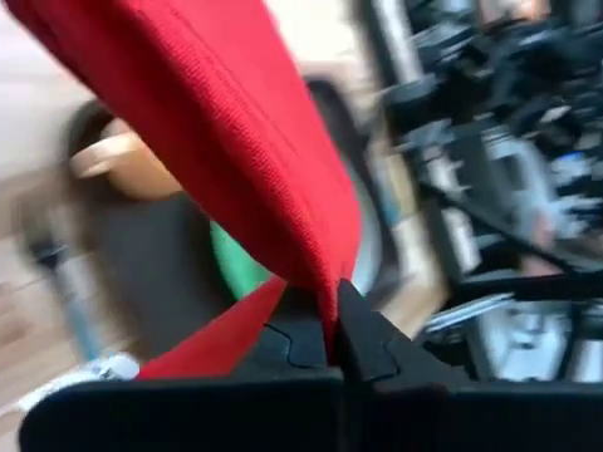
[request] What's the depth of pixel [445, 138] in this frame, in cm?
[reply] That's 82.1 cm.
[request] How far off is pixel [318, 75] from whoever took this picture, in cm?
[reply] 61.7 cm.
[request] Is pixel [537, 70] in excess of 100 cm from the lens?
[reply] no
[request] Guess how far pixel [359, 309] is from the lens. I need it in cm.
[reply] It's about 8.4 cm away.
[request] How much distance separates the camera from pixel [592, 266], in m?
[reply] Pixel [592, 266] sits about 0.659 m away.
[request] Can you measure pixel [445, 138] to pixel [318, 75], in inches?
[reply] Somewhere around 13.3 in.
